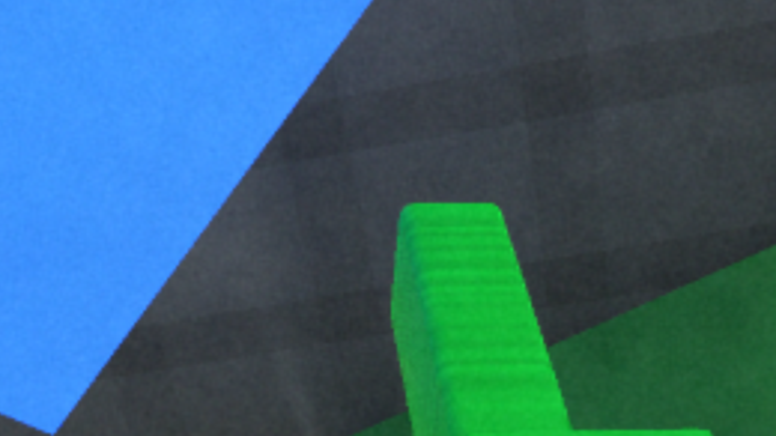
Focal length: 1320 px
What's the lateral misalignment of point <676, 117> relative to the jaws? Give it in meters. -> right 0.10 meters
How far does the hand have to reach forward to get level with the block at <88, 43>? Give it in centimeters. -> 2 centimeters
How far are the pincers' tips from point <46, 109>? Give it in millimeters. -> 24 millimeters
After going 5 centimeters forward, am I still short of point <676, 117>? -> yes
